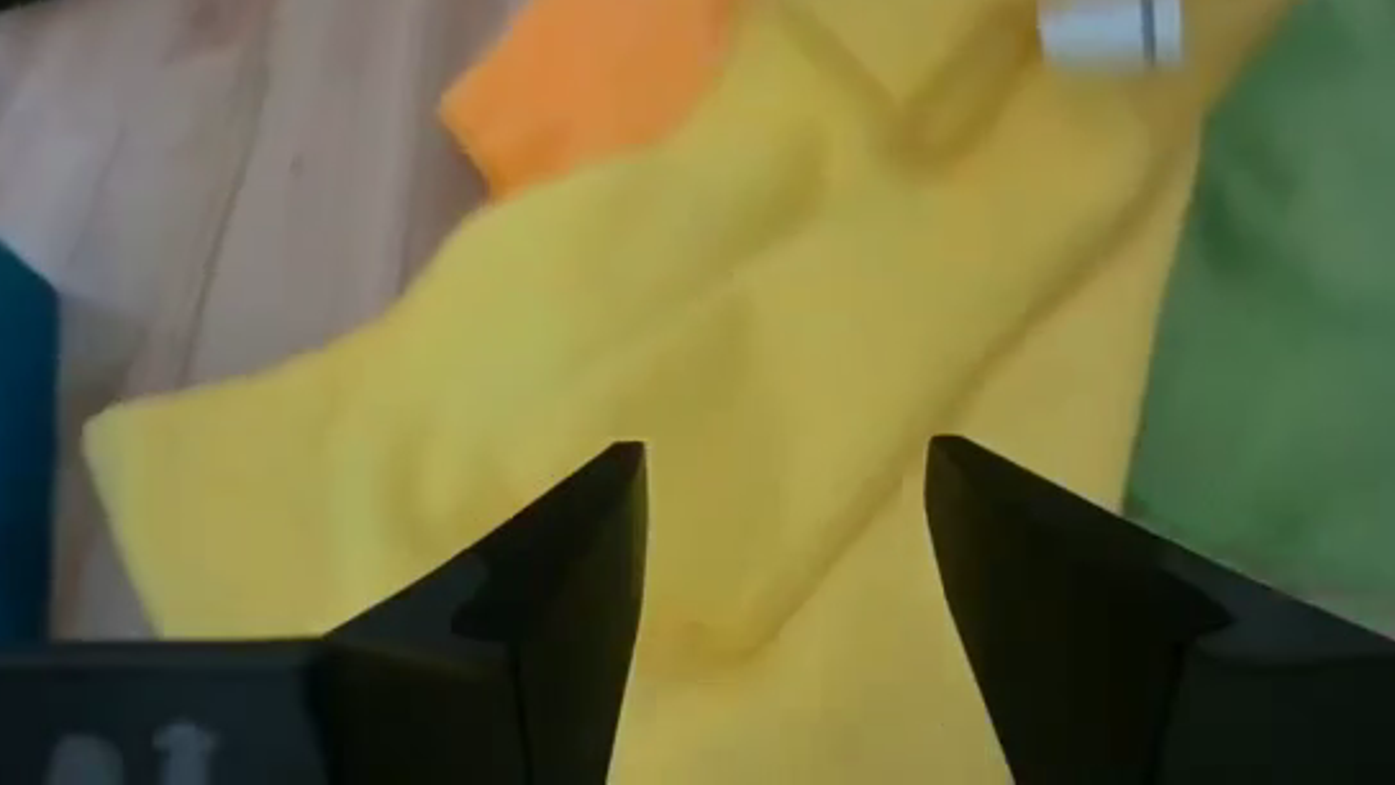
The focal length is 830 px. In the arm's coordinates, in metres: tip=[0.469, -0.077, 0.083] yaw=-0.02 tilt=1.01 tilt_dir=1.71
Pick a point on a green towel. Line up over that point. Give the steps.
Green towel: pixel (1339, 332)
Spot straight below the gripper: (848, 642)
Gap right in the picture ≈ 0.114 m
Gap up in the picture ≈ 0.058 m
Picture right, in the arm's axes = (cos(yaw), sin(yaw)) = (cos(-0.02), sin(-0.02)) = (1.000, -0.020)
Picture up, in the arm's axes = (-sin(yaw), cos(yaw)) = (0.020, 1.000)
Move = gap right × picture right + gap up × picture up = 0.114 × (1.000, -0.020) + 0.058 × (0.020, 1.000) = (0.115, 0.056) m
Goal = tip + move = (0.469, -0.077) + (0.115, 0.056) = (0.584, -0.021) m
Length of the move = √(0.115² + 0.056²) = 0.128 m
Lined up before moving (within 0.02 m)? 0.128 ≥ 0.02, so no
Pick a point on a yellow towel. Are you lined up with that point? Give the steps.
Yellow towel: pixel (819, 286)
Spot straight below the gripper: (848, 642)
Gap right in the picture ≈ 0.004 m
Gap up in the picture ≈ 0.071 m
Picture right, in the arm's axes = (cos(yaw), sin(yaw)) = (cos(-0.02), sin(-0.02)) = (1.000, -0.020)
Picture up, in the arm's axes = (-sin(yaw), cos(yaw)) = (0.020, 1.000)
Move = gap right × picture right + gap up × picture up = 0.004 × (1.000, -0.020) + 0.071 × (0.020, 1.000) = (0.005, 0.071) m
Goal = tip + move = (0.469, -0.077) + (0.005, 0.071) = (0.474, -0.006) m
Length of the move = √(0.005² + 0.071²) = 0.071 m
Lined up (within 0.02 m)? 0.071 ≥ 0.02, so no
